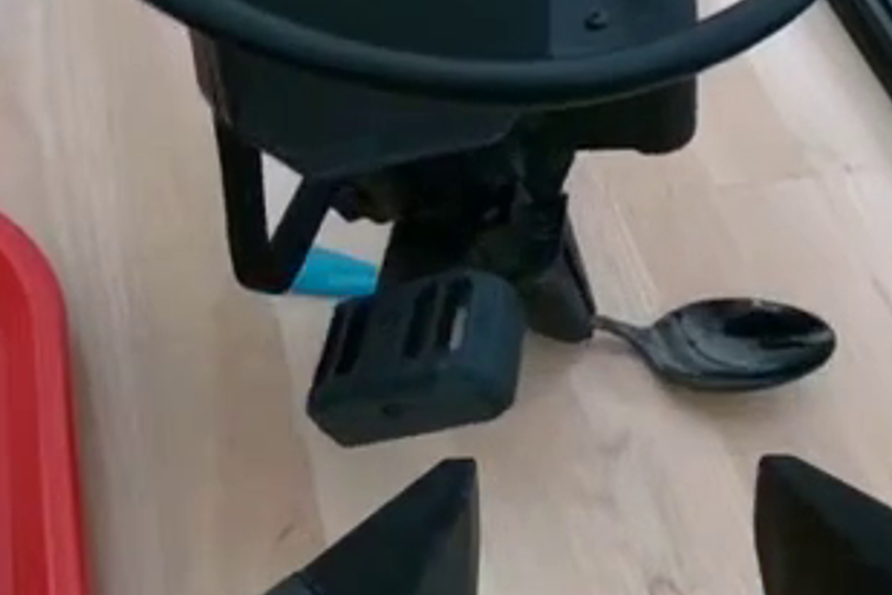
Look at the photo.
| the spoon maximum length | 71 millimeters |
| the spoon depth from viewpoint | 329 millimeters |
